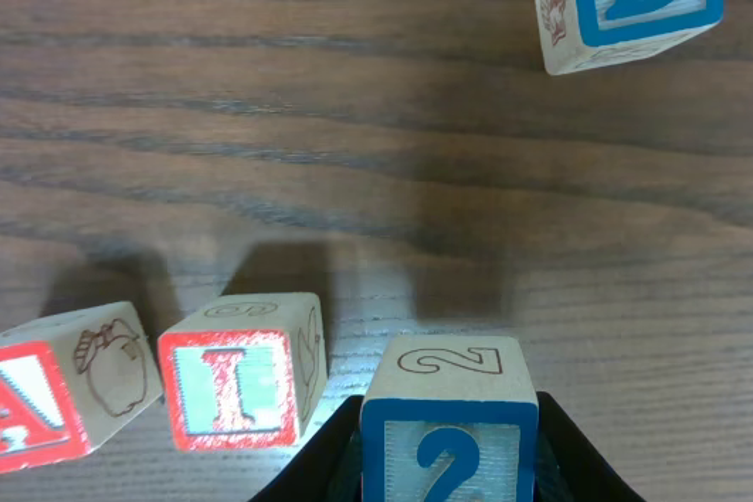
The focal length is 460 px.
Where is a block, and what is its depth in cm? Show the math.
Location: (450, 399)
Edge pixels: (362, 423), (536, 423)
Size in pixels = 536 - 362 = 174 px
Real size ≈ 2.8 cm
Depth = focal length · real size / size in pixels = 460 · 2.8 / 174 = 7.4 cm
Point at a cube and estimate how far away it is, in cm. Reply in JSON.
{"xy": [73, 375], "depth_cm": 10.6}
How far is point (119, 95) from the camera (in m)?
0.120
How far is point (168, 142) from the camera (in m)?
0.123
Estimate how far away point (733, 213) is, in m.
0.130
